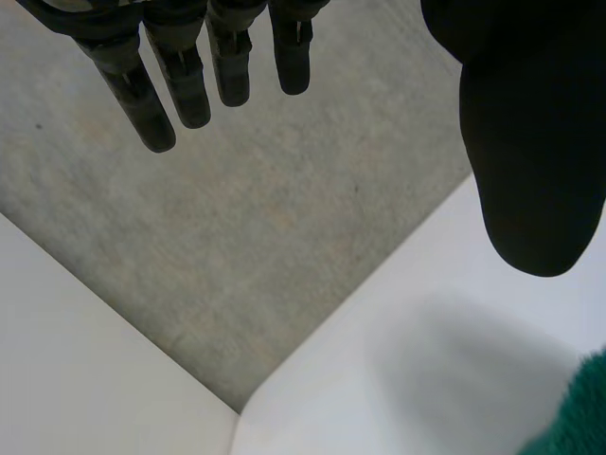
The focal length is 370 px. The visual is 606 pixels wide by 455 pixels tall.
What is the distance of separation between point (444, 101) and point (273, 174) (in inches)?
9.91

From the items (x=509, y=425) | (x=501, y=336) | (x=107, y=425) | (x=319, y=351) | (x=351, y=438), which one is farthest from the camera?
(x=319, y=351)

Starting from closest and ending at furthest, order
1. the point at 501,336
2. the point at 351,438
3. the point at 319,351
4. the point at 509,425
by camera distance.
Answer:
the point at 509,425 < the point at 501,336 < the point at 351,438 < the point at 319,351

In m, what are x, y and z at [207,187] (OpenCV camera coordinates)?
(-0.132, -0.060, 0.510)

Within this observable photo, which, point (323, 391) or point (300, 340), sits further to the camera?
point (300, 340)

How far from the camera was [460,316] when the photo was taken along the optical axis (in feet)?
0.94

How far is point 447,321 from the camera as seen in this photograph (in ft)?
0.97

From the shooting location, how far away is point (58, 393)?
36.1cm

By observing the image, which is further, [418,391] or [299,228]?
[299,228]

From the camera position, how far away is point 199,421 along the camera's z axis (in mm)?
471

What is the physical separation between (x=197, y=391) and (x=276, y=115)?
0.40 metres

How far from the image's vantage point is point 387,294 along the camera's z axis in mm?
433

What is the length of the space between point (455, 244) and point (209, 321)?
1.158 feet

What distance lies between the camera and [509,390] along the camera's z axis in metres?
0.20

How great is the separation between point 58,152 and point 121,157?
3.38 inches

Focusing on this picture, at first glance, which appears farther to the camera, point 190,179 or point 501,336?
point 190,179

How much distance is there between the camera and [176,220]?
20.32 inches

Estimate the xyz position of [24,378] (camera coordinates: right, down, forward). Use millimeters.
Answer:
(-264, 139, 347)

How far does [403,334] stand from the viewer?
1.107ft

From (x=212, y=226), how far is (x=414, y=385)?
345 millimetres

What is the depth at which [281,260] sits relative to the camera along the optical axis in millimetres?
527

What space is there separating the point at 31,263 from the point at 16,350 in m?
0.15

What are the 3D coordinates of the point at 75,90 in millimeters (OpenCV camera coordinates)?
(-303, -186, 488)
